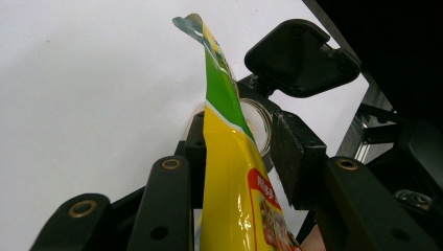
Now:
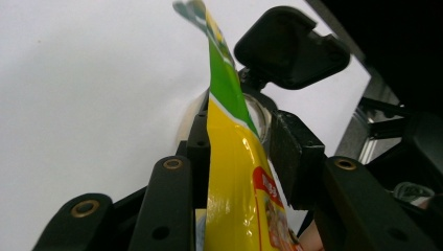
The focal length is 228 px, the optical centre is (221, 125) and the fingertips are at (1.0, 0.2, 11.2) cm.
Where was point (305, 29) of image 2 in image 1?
[318, 42]
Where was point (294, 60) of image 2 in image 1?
[301, 69]
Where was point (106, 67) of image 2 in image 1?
[113, 68]
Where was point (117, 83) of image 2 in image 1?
[124, 84]
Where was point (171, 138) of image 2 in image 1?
[176, 140]
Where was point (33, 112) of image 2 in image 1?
[41, 112]
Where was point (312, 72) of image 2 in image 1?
[320, 82]
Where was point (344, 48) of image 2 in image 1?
[354, 61]
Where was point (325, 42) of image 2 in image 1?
[337, 55]
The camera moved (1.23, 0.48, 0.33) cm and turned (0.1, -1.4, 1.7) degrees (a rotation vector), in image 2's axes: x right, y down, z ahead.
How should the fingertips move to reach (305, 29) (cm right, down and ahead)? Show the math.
In image 1: (318, 42)
Lens distortion: small
Corrected for the turn = (318, 42) rotated by (-0.1, 1.4, -1.7) degrees = (322, 39)
Parallax in x = 322 - 305 = 17 px
Pixels from centre = 322 - 221 = 101 px
Depth = (focal length * move right - pixels from centre * move ahead) / parallax = (228 * 1.23 - 101 * 0.33) / 17 = (280.44 - 33.33) / 17 = 247.11 / 17 = 14.5 cm
Right of the camera = (x - centre x) * depth / focal length = (305 - 221) * 14.5 / 228 = 5.3 cm
Down from the camera = (y - centre y) * depth / focal length = (29 - 125) * 14.5 / 228 = -6.1 cm
Offset = (right, down, depth) - fingertips = (5.3, -6.1, 14.5) - (1.0, 0.2, 11.2) = (4.3, -6.3, 3.3) cm
Between the fingers? no
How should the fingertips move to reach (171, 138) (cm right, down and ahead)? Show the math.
In image 1: (176, 140)
Lens distortion: small
Corrected for the turn = (176, 140) rotated by (-0.1, 1.4, -1.7) degrees = (182, 142)
Parallax in x = 182 - 171 = 11 px
Pixels from centre = 182 - 221 = -39 px
Depth = (focal length * move right - pixels from centre * move ahead) / parallax = (228 * 1.23 - (-39) * 0.33) / 11 = (280.44 - (-12.87)) / 11 = 293.31 / 11 = 26.7 cm
Right of the camera = (x - centre x) * depth / focal length = (171 - 221) * 26.7 / 228 = -5.9 cm
Down from the camera = (y - centre y) * depth / focal length = (138 - 125) * 26.7 / 228 = 1.5 cm
Offset = (right, down, depth) - fingertips = (-5.9, 1.5, 26.7) - (1.0, 0.2, 11.2) = (-6.9, 1.3, 15.5) cm
Between the fingers? no
